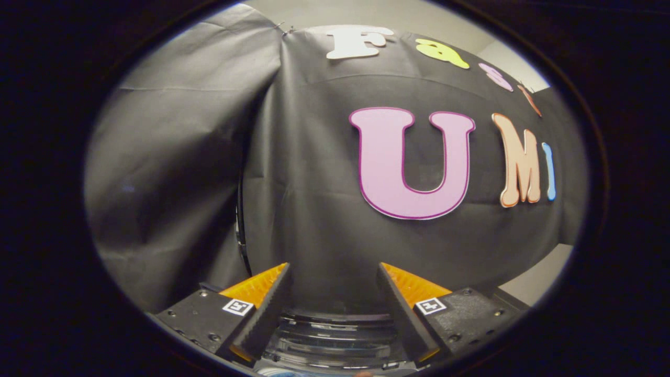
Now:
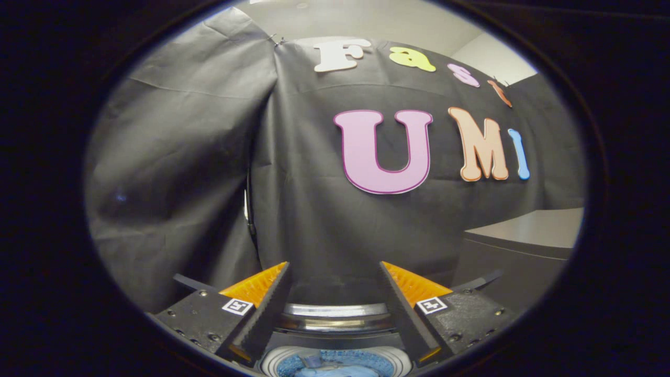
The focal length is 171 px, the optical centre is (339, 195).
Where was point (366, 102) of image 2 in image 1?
[392, 98]
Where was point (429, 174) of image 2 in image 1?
[465, 196]
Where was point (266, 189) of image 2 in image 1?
[258, 208]
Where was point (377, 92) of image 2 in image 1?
[405, 86]
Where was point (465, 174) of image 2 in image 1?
[504, 198]
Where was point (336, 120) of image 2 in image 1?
[352, 119]
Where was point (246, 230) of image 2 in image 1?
[237, 251]
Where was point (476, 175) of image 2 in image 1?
[514, 199]
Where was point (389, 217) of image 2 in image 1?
[410, 247]
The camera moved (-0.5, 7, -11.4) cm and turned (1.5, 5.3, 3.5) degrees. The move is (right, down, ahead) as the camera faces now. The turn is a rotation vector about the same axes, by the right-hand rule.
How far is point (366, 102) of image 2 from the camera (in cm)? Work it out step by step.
In image 1: (392, 98)
Lens distortion: too large to triangulate
Depth by eye ≈ 47.8 cm
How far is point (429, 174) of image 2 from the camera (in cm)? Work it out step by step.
In image 1: (465, 196)
Lens distortion: too large to triangulate
Depth by eye ≈ 47.2 cm
